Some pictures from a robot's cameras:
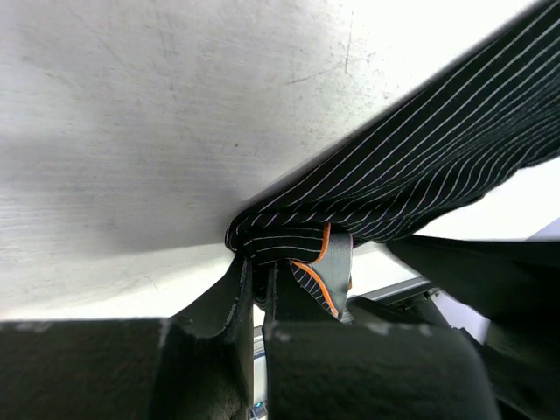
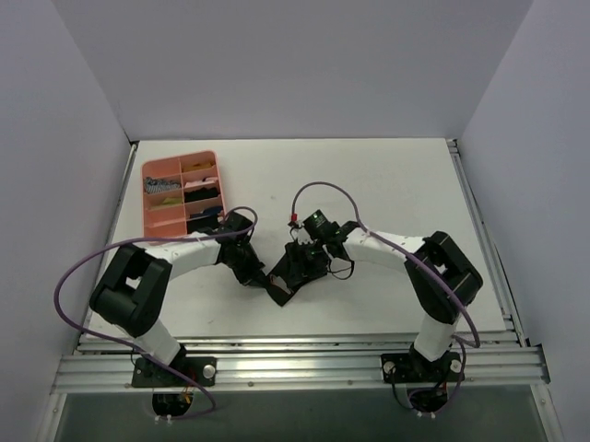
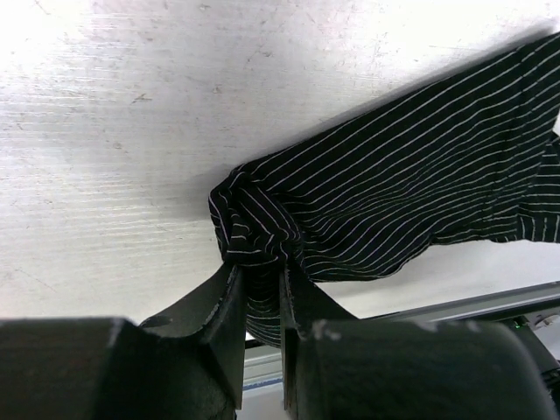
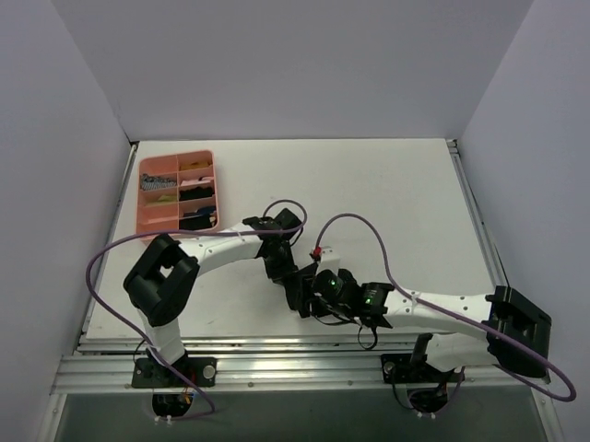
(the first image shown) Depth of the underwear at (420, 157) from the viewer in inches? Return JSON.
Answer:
{"result_in": 5.6}
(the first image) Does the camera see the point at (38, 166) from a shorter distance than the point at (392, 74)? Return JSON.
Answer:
{"result": true}
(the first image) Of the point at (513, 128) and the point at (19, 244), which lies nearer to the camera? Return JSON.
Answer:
{"result": "point at (19, 244)"}
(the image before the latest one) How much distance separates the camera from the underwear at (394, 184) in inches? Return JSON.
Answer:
{"result_in": 6.3}
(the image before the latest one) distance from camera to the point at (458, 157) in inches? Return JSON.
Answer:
{"result_in": 6.3}
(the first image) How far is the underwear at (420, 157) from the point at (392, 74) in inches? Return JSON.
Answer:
{"result_in": 1.7}
